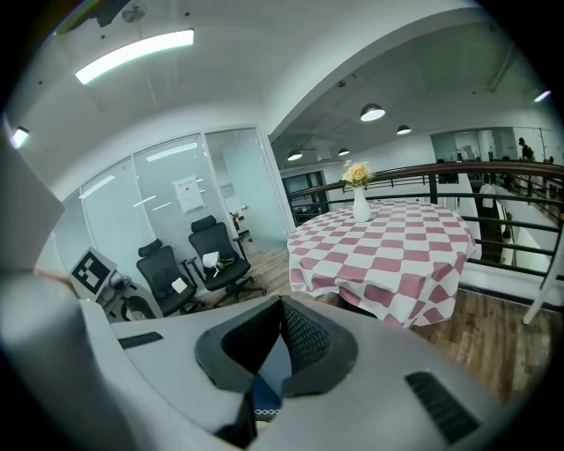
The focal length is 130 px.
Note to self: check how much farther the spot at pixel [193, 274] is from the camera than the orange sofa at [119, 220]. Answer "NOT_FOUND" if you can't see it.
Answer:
NOT_FOUND
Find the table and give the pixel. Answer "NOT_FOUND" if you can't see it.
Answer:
[387, 251]
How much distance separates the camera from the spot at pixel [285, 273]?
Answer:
roughly 1.84 m
